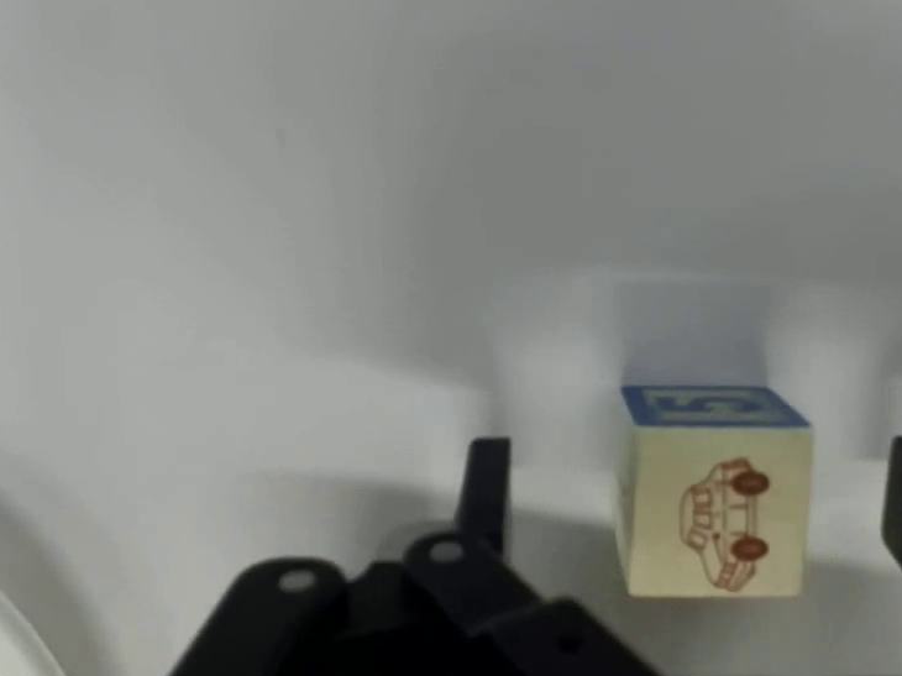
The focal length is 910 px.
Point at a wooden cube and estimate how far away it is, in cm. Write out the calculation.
Pixel: (716, 462)
Edges: (711, 595), (717, 386)
Apparent size = √((717 - 711)² + (595 - 386)²) = 209 px
Physical size ≈ 3.7 cm
Depth = focal length · physical size / apparent size = 910 · 3.7 / 209 = 16.1 cm
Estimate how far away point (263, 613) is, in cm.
10.7
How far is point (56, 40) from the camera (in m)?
0.16
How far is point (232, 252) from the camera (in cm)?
16.4
